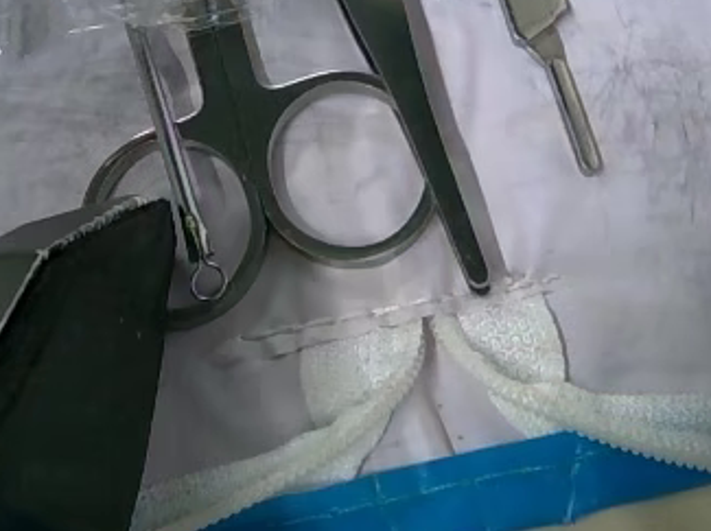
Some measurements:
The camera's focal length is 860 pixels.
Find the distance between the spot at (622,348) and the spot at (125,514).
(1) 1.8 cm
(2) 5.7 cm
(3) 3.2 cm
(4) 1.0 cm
(2)
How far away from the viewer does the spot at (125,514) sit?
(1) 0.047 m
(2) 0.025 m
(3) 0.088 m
(3)
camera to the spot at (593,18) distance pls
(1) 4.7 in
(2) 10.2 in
(1)
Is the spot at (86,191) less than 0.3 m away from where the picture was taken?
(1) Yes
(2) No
(1)
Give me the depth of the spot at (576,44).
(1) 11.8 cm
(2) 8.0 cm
(1)
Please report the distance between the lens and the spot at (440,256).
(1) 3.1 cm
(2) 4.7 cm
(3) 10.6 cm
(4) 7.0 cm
(3)
